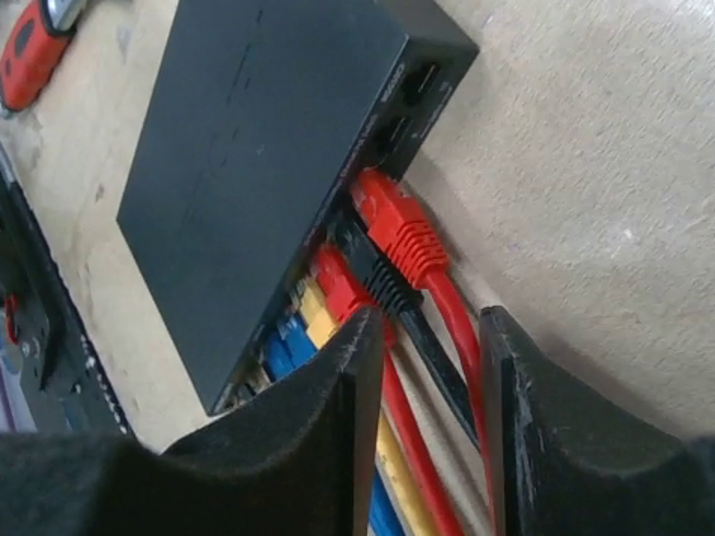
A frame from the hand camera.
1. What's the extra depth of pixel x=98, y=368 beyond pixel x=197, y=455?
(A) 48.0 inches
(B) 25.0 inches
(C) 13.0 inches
C
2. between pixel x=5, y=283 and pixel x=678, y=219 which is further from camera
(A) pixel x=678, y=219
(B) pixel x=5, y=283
B
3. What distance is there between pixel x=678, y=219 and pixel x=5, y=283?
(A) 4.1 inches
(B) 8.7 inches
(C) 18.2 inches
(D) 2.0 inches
C
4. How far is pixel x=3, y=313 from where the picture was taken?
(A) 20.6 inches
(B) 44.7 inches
A
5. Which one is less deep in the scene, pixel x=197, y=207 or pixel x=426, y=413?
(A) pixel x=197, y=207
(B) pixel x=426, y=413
B
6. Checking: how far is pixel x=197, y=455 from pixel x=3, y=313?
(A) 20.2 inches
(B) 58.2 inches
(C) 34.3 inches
A
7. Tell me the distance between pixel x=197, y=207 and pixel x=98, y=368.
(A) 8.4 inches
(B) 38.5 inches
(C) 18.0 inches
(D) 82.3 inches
A
